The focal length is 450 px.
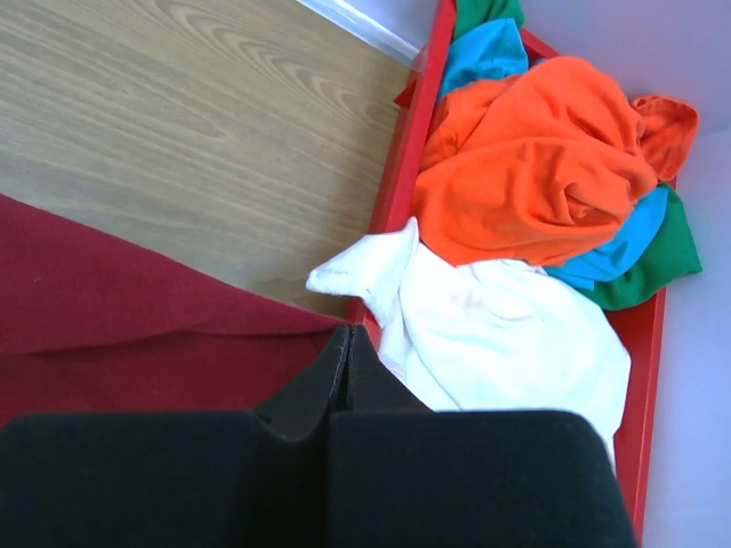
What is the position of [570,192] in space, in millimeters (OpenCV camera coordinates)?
(141, -59, 311)

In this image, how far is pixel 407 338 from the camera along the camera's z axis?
1.097 ft

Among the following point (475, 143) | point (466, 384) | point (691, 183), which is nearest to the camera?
point (475, 143)

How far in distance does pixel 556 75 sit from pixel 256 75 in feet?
0.752

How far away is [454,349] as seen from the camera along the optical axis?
1.129 feet

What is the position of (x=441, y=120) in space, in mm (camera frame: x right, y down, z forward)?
(53, -113, 324)

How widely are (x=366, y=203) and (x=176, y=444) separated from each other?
1.152 ft

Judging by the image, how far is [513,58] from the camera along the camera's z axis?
14.30 inches

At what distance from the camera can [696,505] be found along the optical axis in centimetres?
34.7

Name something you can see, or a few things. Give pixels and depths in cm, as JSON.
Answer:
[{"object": "teal t-shirt", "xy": [486, 51], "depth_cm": 34.5}, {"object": "green t-shirt", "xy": [668, 257], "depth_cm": 39.5}, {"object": "cream t-shirt", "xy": [503, 331], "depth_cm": 36.0}, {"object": "orange t-shirt", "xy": [525, 171], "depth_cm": 31.3}]

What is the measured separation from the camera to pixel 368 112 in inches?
15.19

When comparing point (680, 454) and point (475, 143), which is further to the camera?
point (680, 454)

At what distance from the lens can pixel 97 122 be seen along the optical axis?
0.295m

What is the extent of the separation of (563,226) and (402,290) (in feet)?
0.428

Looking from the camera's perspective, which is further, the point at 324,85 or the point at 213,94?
the point at 324,85

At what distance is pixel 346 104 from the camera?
0.378 metres

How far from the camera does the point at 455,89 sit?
333mm

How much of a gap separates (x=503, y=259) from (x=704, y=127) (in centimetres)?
24.9
